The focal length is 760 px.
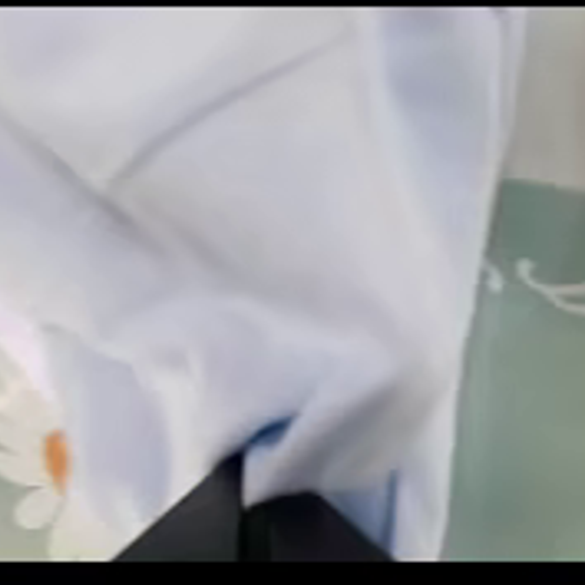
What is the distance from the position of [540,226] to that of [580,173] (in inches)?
0.48

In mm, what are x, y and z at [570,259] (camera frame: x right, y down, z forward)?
(50, -6, 142)

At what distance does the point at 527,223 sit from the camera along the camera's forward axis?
5.69 inches

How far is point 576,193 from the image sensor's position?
13.7 centimetres

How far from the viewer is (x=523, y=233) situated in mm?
146

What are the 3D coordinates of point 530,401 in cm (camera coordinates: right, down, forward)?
(4.9, 2.3, 15.9)

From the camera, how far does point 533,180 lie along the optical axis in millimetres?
141

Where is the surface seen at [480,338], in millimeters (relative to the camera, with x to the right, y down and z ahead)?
(39, 10, 159)

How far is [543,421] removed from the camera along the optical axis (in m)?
0.159

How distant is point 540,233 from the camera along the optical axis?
0.144 metres

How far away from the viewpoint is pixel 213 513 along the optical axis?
14.7 centimetres

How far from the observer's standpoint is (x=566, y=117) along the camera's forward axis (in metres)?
0.133

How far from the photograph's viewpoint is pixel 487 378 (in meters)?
0.162

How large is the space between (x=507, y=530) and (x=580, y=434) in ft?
0.111

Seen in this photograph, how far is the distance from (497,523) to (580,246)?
0.236ft

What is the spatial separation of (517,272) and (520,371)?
0.071ft

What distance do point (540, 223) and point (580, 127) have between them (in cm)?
1.9

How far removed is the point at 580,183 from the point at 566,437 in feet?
0.177
